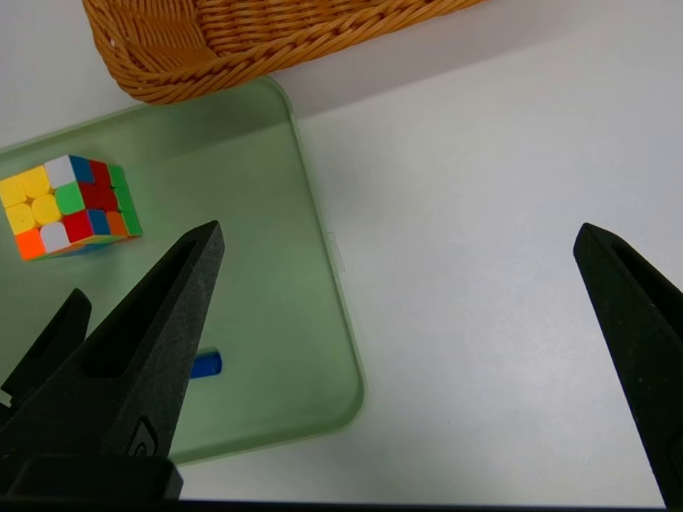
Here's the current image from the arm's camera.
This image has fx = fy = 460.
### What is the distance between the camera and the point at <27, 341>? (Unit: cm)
About 38 cm.

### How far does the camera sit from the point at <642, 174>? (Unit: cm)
About 31 cm.

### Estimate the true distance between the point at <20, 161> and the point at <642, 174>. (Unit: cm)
About 46 cm.

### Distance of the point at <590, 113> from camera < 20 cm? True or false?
False.

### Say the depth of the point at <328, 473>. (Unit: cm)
About 35 cm.

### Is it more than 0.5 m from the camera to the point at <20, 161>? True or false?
False.

